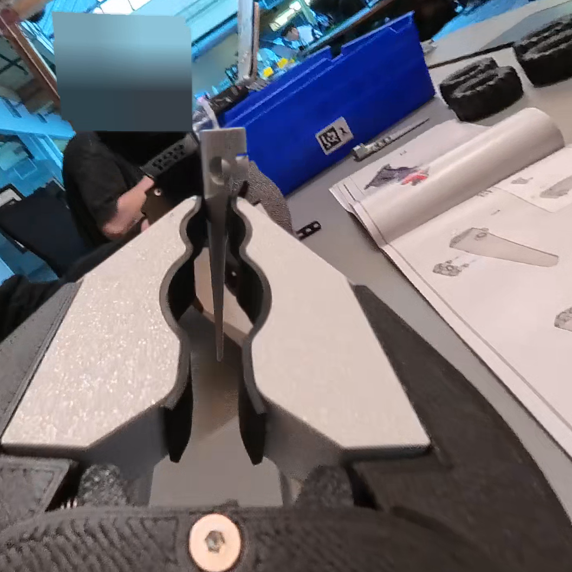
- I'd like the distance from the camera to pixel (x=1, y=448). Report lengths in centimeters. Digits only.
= 6.0
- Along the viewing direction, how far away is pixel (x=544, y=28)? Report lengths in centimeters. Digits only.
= 45.4
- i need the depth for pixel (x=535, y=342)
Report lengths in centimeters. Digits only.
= 19.1
